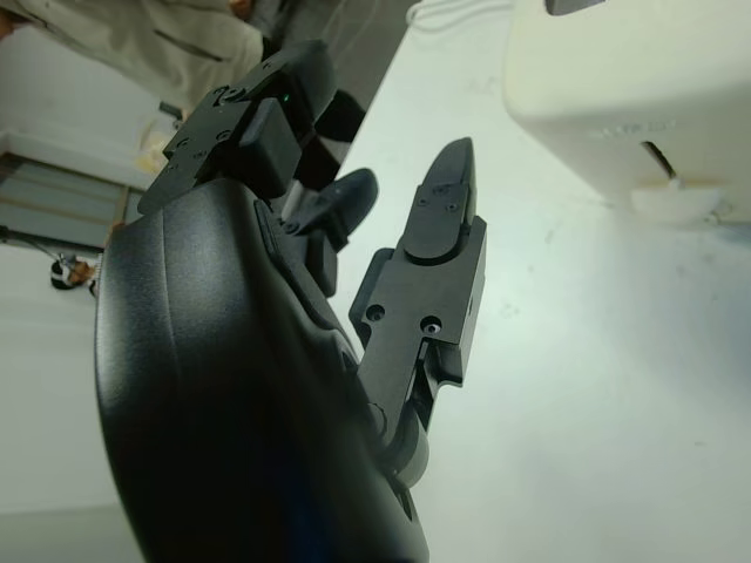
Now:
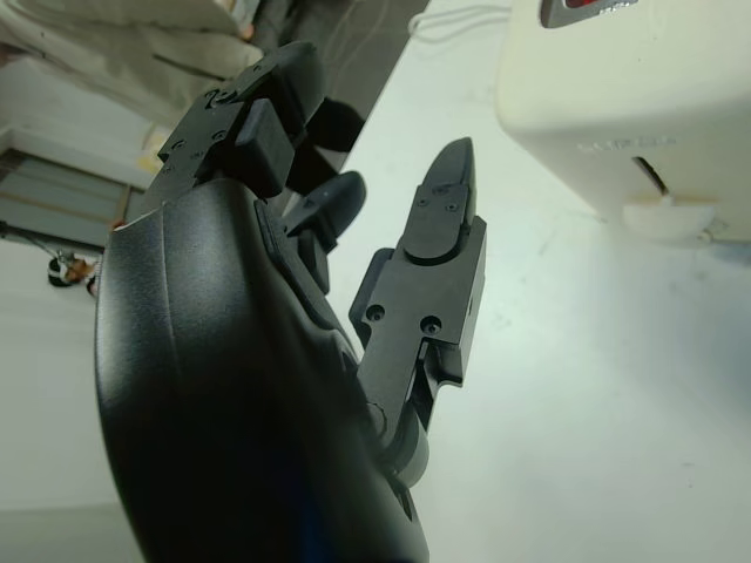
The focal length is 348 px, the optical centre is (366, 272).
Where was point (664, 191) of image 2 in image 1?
[672, 175]
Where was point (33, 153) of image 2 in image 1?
[30, 156]
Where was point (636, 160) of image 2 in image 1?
[645, 144]
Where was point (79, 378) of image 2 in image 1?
[86, 379]
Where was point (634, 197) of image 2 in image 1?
[641, 182]
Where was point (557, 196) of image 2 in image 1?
[563, 183]
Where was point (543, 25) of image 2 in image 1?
[549, 12]
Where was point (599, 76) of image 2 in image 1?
[607, 62]
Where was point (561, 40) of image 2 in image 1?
[567, 28]
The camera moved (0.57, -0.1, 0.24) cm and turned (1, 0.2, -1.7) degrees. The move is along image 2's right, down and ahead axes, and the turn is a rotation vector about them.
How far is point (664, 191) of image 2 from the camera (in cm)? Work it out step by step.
Match in image 1: (672, 175)
Lens distortion: small
Without the rotation = (672, 175) rotated by (-1, -0.2, 1.7) degrees = (671, 191)
Parallax in x = 671 - 664 = 7 px, too small to triangulate
Estimated depth ≈ 15.9 cm
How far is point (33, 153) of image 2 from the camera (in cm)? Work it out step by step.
Match in image 1: (30, 156)
Lens distortion: small
Without the rotation = (30, 156) rotated by (-1, -0.2, 1.7) degrees = (33, 152)
Parallax in y = 152 - 153 = -1 px, too small to triangulate
Estimated depth ≈ 307.5 cm
